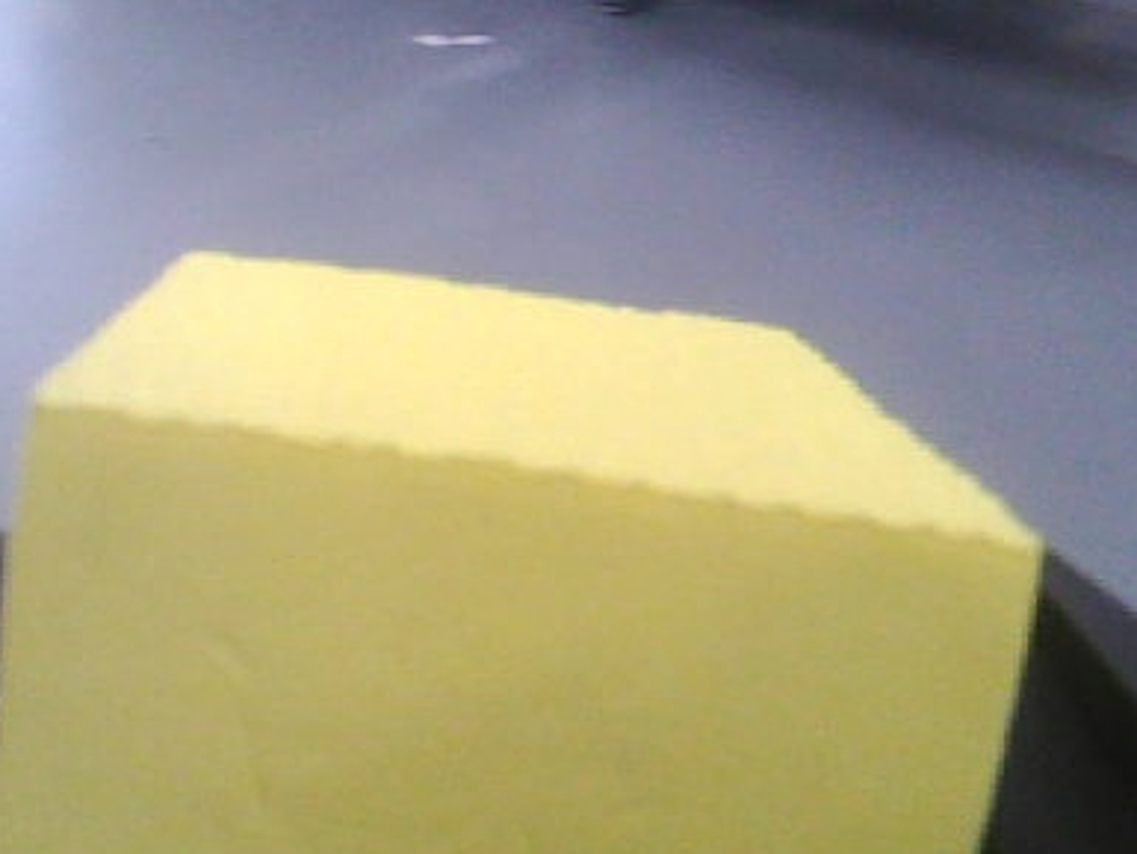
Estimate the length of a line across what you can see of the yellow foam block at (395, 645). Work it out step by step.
Real size ≈ 5.5 cm
Edge pixels: (8, 608), (1008, 706)
Size in pixels = √((1008 - 8)² + (706 - 608)²) = 1005 px
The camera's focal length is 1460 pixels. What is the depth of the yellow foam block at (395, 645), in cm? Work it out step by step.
Distance from the camera = focal length · real size / size in pixels = 1460 · 5.5 / 1005 = 8.0 cm
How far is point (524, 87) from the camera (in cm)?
281.8
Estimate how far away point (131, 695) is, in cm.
7.9
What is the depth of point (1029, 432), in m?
1.828
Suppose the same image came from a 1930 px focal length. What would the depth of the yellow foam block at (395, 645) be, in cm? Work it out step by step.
Distance from the camera = focal length · real size / size in pixels = 1930 · 5.5 / 1005 = 10.6 cm
